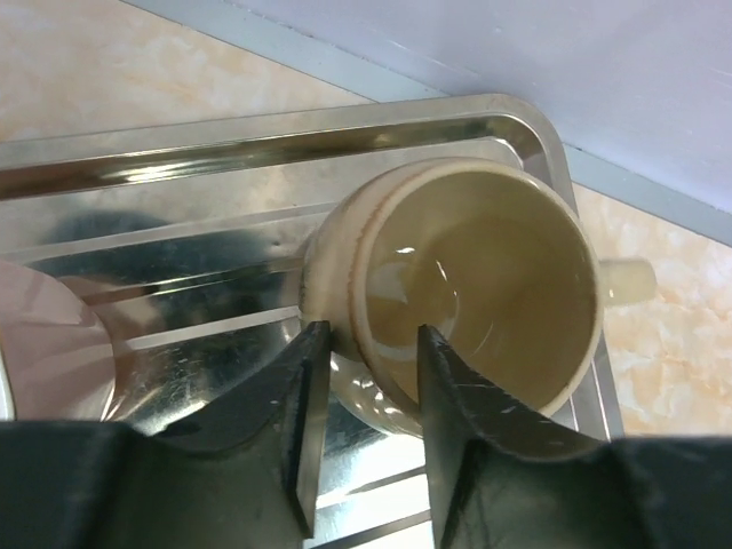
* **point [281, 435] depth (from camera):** 7.3 cm
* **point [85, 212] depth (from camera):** 20.4 cm
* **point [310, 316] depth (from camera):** 15.6 cm
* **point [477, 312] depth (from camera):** 19.2 cm
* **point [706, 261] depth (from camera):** 28.5 cm
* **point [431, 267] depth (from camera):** 19.4 cm
